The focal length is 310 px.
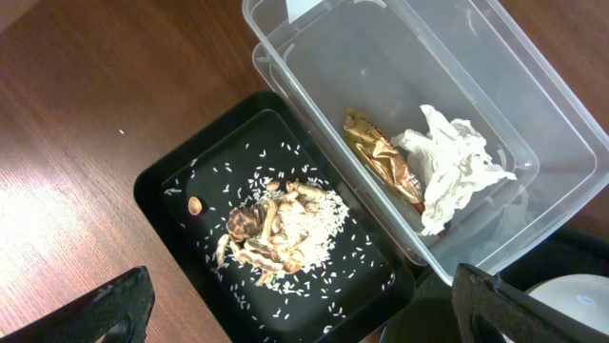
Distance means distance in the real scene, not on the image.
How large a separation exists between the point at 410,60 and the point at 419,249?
22.9 cm

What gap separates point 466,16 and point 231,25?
26.0cm

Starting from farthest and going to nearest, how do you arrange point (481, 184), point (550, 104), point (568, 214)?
point (481, 184) > point (550, 104) > point (568, 214)

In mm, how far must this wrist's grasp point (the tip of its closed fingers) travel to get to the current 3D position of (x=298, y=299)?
276

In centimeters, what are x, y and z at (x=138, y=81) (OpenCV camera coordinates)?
(-20.2, -11.0, 37.0)

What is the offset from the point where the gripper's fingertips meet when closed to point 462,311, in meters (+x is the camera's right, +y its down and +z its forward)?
(0.047, 0.007, -0.006)

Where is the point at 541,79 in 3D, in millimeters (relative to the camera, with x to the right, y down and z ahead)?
(209, -82, 270)

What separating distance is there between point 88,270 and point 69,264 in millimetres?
22

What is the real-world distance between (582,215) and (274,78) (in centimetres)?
39.5

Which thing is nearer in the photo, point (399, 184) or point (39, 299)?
point (399, 184)

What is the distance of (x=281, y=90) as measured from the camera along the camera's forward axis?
0.358 m

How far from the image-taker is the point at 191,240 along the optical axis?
1.157 ft

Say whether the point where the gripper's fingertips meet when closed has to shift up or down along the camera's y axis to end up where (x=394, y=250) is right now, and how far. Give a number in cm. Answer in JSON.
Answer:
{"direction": "down", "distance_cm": 5.4}

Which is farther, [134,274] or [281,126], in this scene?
[281,126]

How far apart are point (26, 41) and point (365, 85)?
0.416 metres

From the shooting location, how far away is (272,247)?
339mm

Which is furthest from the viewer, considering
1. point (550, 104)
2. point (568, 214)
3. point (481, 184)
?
point (481, 184)

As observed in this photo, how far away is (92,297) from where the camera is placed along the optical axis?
72 millimetres

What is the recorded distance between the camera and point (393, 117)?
0.361 metres

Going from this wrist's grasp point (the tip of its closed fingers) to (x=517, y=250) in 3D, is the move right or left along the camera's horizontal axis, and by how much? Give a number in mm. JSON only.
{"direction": "right", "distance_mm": 177}

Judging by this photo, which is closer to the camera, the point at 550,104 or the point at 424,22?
the point at 550,104

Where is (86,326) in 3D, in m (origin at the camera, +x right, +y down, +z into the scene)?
(-0.048, 0.034, 0.067)

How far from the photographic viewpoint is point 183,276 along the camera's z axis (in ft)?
1.154

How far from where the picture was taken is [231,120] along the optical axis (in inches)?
13.84

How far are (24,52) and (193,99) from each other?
0.217 meters

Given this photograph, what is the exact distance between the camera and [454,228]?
0.352m

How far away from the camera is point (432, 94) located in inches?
14.31
